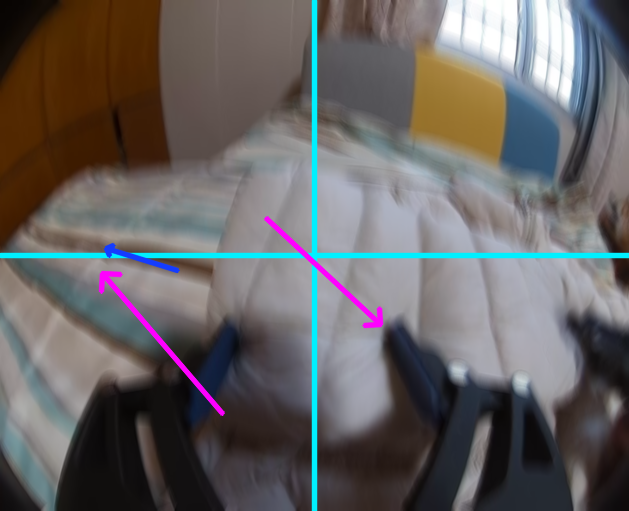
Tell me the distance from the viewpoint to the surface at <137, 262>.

Approx. 18.8 centimetres

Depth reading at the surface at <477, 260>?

Approx. 13.4 centimetres

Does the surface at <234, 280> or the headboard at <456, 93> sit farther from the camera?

The headboard at <456, 93>

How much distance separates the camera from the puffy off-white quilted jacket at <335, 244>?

Approx. 12.8 centimetres

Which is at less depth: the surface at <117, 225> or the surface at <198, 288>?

The surface at <198, 288>

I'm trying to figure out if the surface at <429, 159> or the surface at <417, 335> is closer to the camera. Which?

The surface at <417, 335>

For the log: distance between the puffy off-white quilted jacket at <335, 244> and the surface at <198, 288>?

Approx. 11.4 centimetres

